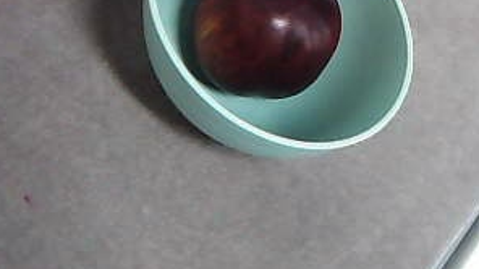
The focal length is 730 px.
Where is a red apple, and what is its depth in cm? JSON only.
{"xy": [269, 15], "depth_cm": 29.3}
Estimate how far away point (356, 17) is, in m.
0.350
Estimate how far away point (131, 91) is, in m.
0.318
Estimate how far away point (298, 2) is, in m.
0.298
